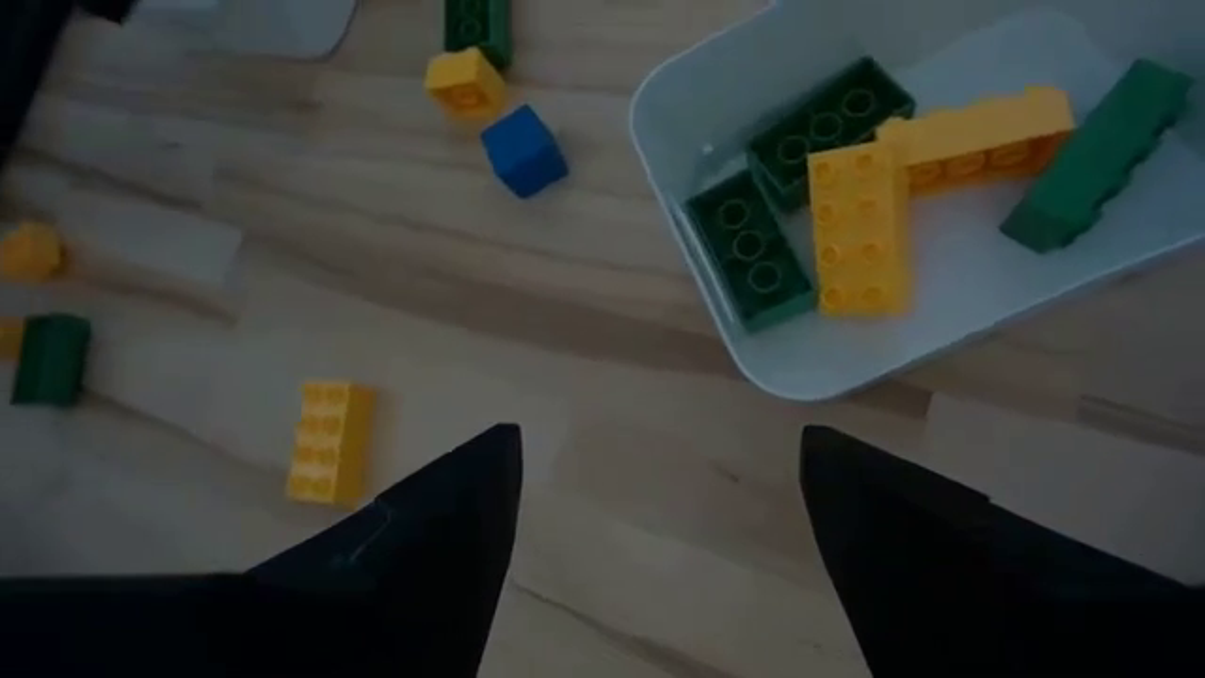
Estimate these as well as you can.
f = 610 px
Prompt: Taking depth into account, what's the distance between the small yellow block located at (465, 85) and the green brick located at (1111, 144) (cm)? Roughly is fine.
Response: 29 cm

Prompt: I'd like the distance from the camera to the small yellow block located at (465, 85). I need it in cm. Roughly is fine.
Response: 33 cm

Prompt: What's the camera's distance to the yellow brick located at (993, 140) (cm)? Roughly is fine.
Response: 23 cm

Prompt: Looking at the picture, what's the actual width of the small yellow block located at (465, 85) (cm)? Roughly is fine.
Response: 4 cm

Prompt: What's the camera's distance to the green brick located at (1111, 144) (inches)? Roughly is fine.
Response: 8 in

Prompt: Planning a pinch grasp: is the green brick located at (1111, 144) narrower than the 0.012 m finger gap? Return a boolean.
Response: False

